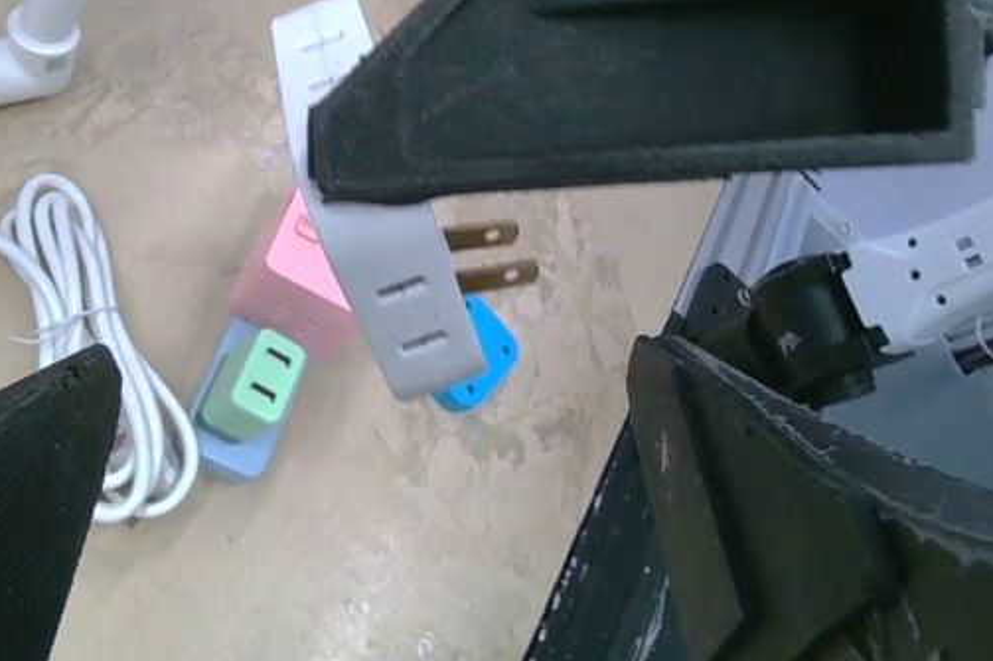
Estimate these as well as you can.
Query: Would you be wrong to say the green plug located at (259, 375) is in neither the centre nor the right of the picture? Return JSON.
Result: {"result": "no"}
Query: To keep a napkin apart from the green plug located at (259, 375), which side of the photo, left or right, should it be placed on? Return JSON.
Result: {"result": "right"}
